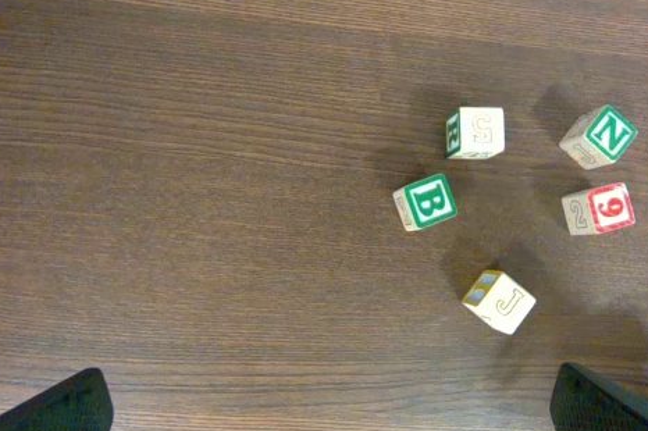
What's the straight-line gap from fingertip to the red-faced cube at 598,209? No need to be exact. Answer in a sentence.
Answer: I'd put it at 0.28 meters.
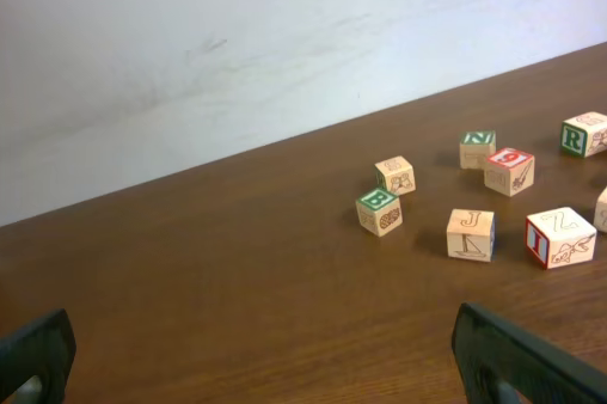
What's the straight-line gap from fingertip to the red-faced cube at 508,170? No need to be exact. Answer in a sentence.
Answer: I'd put it at 0.34 meters.
